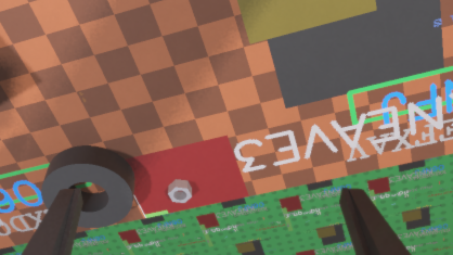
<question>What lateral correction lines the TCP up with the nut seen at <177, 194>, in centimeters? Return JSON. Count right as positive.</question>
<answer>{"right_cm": -1.2}</answer>
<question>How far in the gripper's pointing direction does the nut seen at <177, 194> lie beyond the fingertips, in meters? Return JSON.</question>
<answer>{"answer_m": 0.192}</answer>
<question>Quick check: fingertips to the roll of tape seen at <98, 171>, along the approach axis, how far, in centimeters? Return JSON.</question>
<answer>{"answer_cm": 17.7}</answer>
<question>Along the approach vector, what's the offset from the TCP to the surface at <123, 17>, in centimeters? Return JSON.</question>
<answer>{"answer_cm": 19.6}</answer>
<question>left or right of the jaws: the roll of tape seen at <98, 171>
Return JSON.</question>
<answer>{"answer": "left"}</answer>
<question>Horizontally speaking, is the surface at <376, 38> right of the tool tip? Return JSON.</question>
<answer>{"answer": true}</answer>
